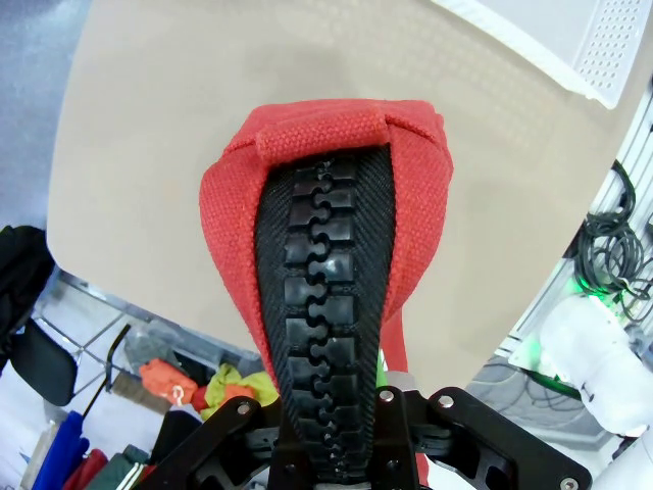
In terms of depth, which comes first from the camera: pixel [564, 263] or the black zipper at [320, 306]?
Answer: The black zipper at [320, 306].
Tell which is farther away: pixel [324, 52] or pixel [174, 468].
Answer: Pixel [324, 52].
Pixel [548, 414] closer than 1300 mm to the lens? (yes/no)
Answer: No.
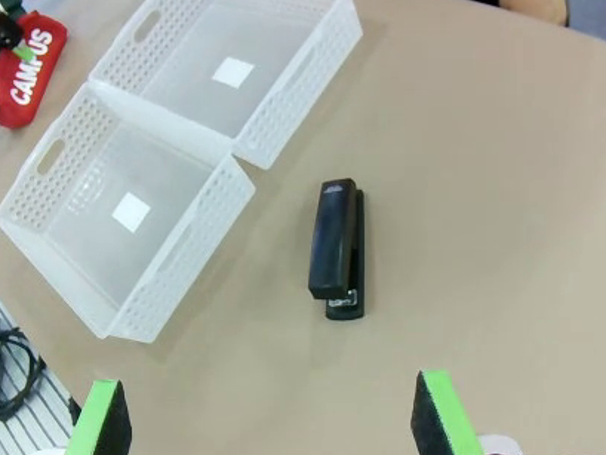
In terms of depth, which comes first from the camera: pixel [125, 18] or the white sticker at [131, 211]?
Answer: The white sticker at [131, 211].
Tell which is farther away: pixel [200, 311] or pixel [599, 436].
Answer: Pixel [200, 311].
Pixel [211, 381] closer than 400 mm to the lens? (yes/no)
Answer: No.
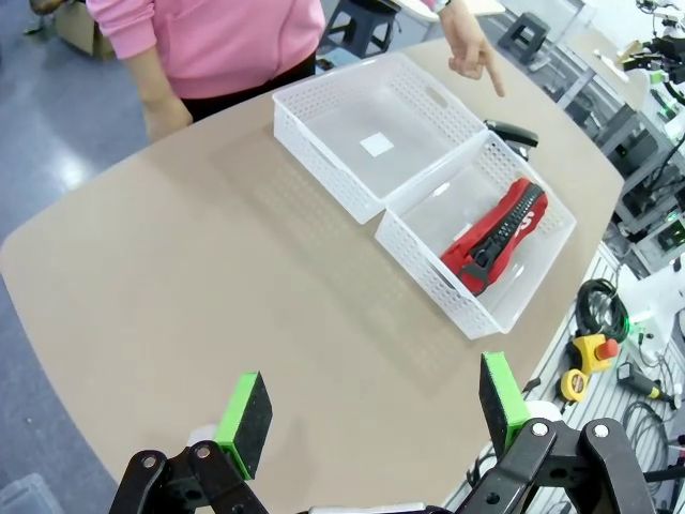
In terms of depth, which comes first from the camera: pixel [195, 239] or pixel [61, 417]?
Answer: Pixel [195, 239].
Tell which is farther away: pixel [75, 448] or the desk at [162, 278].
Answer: Pixel [75, 448].
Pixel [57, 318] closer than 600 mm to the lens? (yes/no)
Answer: Yes.
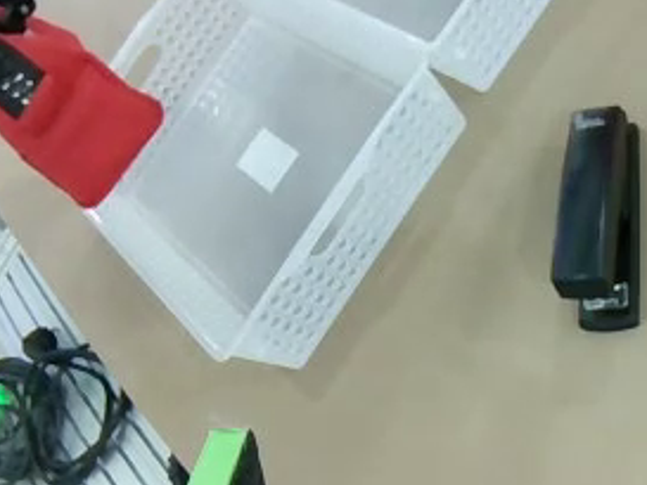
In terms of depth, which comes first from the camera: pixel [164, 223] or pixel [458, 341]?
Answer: Pixel [458, 341].
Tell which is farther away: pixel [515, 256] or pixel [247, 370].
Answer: Pixel [247, 370].
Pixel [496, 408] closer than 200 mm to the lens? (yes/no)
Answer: No.
